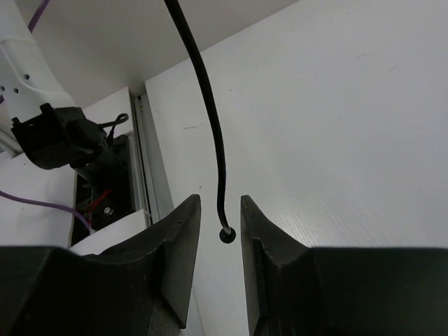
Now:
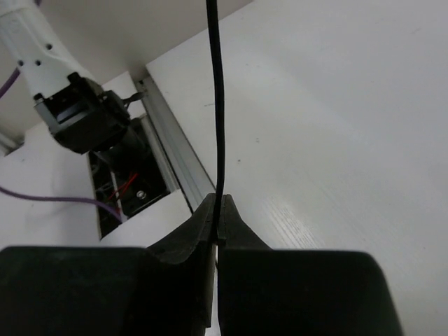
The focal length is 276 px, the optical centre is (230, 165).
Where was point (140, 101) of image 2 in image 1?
[130, 119]
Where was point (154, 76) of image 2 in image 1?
[149, 94]
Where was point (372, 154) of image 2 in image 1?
[318, 194]
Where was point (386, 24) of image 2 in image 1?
[364, 60]
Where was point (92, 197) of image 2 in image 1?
[72, 207]
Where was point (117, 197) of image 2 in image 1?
[90, 210]
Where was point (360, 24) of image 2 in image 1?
[341, 59]
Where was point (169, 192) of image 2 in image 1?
[134, 210]
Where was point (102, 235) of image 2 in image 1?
[74, 243]
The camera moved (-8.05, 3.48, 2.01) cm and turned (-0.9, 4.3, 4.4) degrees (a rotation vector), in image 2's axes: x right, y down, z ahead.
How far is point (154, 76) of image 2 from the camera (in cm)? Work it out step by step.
Match in image 1: (149, 94)
Lens distortion: small
With the camera's turn undone = (149, 94) rotated by (0.9, -4.3, -4.4) degrees = (120, 95)
Shift in x = 120 - 154 = -34 px
Pixels from centre = 120 - 230 = -110 px
Depth = (focal length × move right - pixels from centre × move ahead) / shift = (276 × (-8.05) - (-110) × 2.01) / (-34) = (-2221.8 - (-221.1)) / (-34) = -2000.7 / (-34) = 58.8 cm
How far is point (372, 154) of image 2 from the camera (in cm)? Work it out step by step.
Match in image 1: (318, 194)
Lens distortion: small
With the camera's turn undone = (318, 194) rotated by (0.9, -4.3, -4.4) degrees = (297, 183)
Shift in x = 297 - 372 = -75 px
Pixels from centre = 297 - 230 = 67 px
Depth = (focal length × move right - pixels from centre × move ahead) / shift = (276 × (-8.05) - 67 × 2.01) / (-75) = (-2221.8 - 134.67) / (-75) = -2356.47 / (-75) = 31.4 cm
